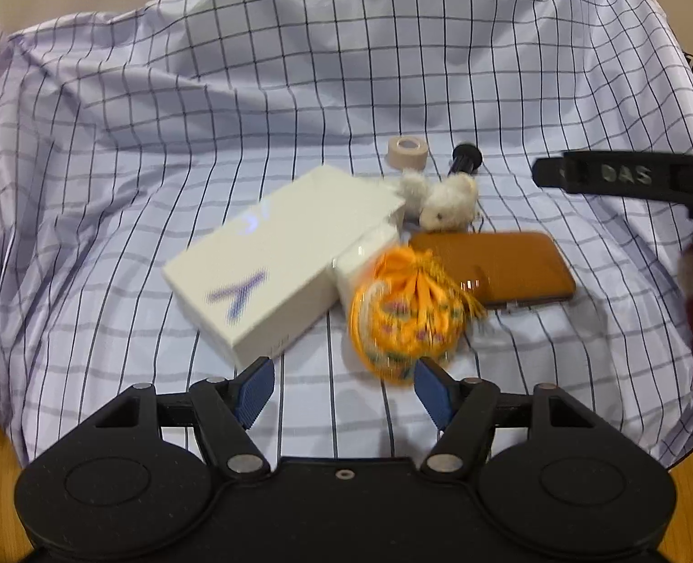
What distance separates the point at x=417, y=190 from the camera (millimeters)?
278 millimeters.
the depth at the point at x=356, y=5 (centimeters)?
29.3 centimeters.
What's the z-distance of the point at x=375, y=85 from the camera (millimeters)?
364 millimeters.
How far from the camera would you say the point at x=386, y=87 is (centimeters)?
36.5 centimeters.
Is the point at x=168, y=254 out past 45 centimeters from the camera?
No.
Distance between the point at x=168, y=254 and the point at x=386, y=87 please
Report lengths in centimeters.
31.3 centimeters.
